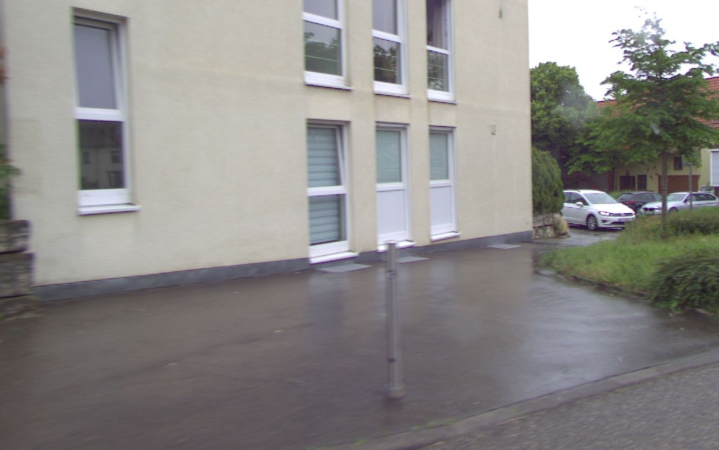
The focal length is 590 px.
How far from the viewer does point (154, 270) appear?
25.0 ft

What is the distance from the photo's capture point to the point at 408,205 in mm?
11522

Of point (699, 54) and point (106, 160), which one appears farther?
point (699, 54)

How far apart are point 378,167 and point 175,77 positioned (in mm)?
4129

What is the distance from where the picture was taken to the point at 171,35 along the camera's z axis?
7644mm

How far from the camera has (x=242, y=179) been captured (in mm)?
8540

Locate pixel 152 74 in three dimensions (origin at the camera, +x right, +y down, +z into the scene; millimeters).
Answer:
(-2558, -1801, 7464)

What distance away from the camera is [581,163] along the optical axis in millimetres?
47360

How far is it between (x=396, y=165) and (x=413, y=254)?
5.51 feet

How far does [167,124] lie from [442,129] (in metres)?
6.32

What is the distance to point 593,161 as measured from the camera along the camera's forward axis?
44.6 m

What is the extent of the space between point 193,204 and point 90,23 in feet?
7.94

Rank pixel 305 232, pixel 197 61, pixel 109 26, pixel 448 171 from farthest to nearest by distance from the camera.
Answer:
1. pixel 448 171
2. pixel 305 232
3. pixel 197 61
4. pixel 109 26

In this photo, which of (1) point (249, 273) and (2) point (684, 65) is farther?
(2) point (684, 65)

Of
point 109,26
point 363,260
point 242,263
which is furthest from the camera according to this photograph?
point 363,260

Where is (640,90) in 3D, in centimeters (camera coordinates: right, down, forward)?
(546, -251, 1083)

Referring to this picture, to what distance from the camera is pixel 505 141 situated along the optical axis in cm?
1407

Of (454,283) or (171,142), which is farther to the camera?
(454,283)

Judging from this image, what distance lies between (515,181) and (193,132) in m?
8.94

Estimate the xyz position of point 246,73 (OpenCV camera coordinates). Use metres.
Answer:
(-1.60, -2.10, 8.49)

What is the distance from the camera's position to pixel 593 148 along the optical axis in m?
44.9

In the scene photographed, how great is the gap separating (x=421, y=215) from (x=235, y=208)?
14.3 feet

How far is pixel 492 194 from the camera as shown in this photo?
44.9ft
